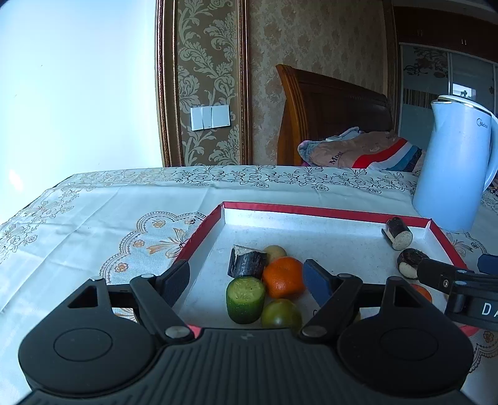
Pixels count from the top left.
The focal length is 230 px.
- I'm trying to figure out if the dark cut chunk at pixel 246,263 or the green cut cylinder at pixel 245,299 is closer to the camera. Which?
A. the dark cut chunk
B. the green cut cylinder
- B
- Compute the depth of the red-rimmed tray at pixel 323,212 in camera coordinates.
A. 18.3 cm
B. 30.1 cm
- B
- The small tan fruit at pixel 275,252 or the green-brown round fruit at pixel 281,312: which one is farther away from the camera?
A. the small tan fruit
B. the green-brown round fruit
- A
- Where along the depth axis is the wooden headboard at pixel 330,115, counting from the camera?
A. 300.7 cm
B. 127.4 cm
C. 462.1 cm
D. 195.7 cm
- B
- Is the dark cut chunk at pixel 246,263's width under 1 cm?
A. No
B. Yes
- A
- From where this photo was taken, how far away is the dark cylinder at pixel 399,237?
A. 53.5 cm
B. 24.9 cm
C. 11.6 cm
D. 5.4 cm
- B
